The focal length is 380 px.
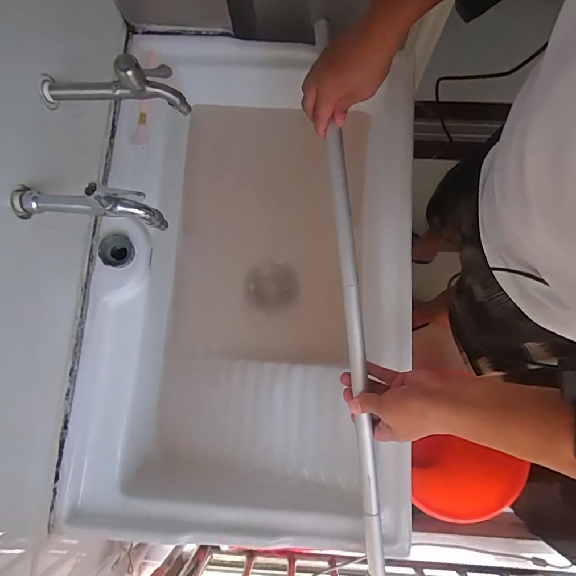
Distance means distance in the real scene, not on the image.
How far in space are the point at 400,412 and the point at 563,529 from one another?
46.09 inches

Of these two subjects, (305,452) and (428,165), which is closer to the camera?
(305,452)

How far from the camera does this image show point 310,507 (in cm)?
56.4

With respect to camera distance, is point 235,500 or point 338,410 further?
point 338,410

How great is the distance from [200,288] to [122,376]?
0.780 ft

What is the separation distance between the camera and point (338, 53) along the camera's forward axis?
44.3cm

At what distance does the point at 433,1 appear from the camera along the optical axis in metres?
0.412

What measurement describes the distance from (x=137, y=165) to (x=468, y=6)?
528 mm

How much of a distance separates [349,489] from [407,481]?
89 mm

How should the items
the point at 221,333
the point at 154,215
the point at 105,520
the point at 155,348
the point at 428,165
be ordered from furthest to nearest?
the point at 428,165, the point at 221,333, the point at 155,348, the point at 105,520, the point at 154,215

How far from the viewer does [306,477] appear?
1.937 ft

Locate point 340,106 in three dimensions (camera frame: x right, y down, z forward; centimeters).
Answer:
(6.7, -23.2, 48.4)

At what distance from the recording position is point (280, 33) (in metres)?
1.082

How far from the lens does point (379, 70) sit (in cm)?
45.5

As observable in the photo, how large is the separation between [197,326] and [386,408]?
436 millimetres

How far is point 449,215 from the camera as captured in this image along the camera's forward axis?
2.775 feet

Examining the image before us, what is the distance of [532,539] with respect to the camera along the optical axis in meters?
1.165

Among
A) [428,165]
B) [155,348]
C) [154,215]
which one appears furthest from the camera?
[428,165]

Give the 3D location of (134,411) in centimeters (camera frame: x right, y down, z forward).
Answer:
(-24.2, 19.4, 59.6)

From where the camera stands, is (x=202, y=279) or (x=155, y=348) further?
(x=202, y=279)

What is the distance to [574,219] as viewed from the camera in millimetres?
301

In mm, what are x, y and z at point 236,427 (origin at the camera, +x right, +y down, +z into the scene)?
(-84, 228, 620)

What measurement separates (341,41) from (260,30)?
731mm
